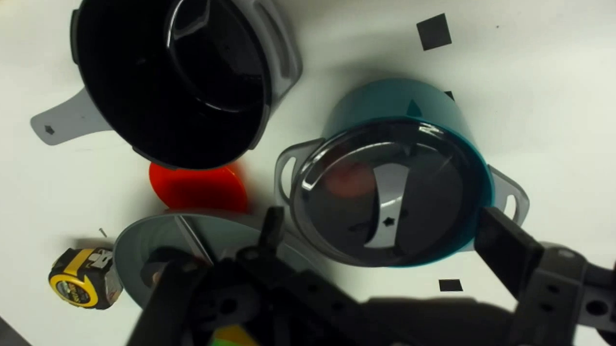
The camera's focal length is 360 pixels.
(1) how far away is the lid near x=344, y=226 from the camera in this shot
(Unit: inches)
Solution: I'd say 8.9 inches.
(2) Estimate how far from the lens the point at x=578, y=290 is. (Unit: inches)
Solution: It's about 3.6 inches away.
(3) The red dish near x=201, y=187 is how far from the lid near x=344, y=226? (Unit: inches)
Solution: Estimated: 6.4 inches.
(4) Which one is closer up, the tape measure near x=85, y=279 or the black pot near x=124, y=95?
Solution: It's the black pot.
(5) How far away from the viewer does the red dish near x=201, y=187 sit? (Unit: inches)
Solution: Its depth is about 13.0 inches.
